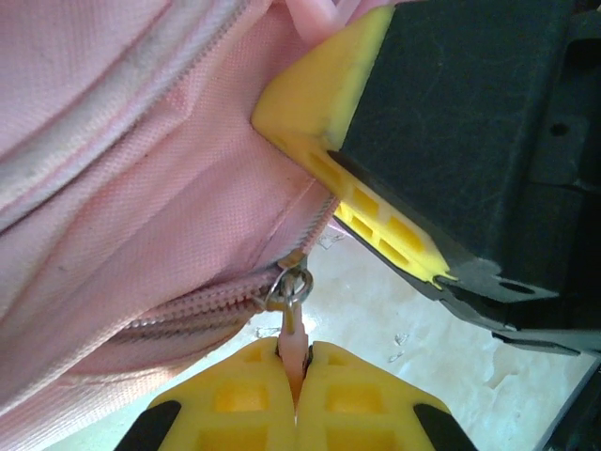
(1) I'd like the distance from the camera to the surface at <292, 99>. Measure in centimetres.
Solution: 9 centimetres
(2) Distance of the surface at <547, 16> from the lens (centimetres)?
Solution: 7 centimetres
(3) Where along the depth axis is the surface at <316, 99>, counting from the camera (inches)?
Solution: 3 inches
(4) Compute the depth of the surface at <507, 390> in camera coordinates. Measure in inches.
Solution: 10 inches
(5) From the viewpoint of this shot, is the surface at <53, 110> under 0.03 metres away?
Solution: No
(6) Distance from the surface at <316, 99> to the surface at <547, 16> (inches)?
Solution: 2 inches
